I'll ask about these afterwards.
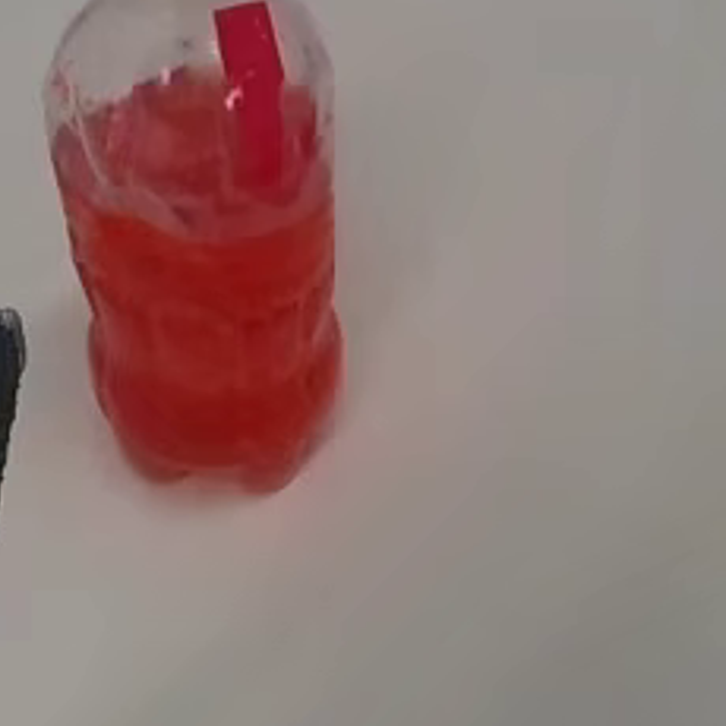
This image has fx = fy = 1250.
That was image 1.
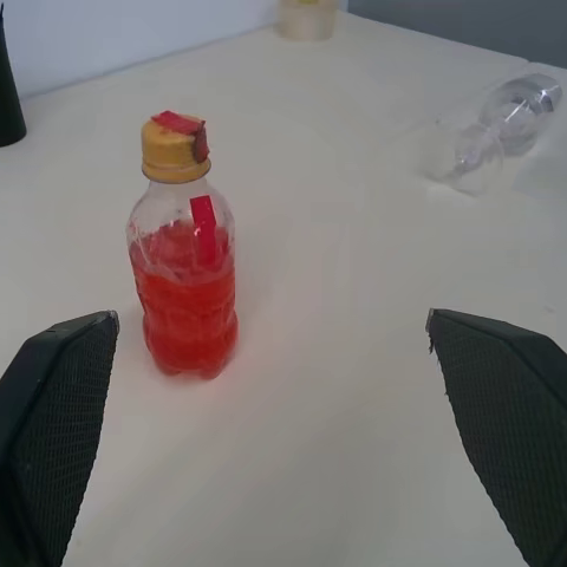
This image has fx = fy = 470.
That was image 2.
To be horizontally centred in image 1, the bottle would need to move right.
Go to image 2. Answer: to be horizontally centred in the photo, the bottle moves right.
